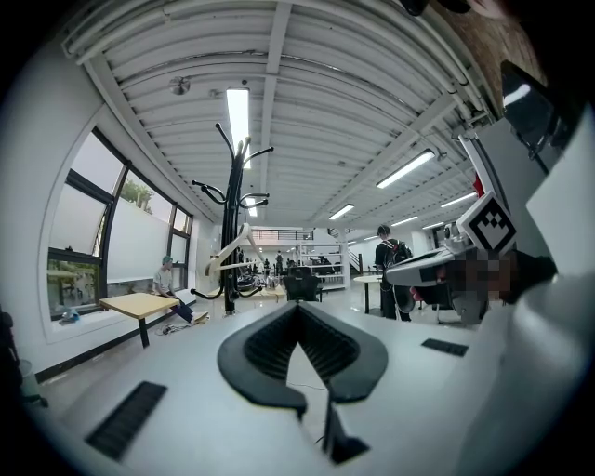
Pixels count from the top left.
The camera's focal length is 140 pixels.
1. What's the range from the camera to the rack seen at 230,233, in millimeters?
458 millimeters
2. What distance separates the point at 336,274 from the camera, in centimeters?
425.6 centimeters
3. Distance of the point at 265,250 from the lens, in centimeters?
448.8 centimeters
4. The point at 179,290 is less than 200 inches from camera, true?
Yes
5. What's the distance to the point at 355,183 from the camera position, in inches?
109.7 inches
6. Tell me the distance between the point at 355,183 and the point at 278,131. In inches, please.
75.2 inches
